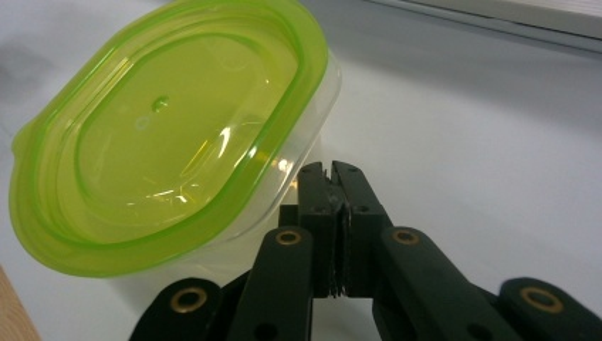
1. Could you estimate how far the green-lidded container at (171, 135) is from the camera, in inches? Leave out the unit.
6.9
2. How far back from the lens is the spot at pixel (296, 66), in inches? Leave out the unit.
6.9
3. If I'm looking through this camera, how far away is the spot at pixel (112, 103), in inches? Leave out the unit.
7.8
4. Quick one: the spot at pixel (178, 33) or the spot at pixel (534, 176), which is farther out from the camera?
spot at pixel (178, 33)
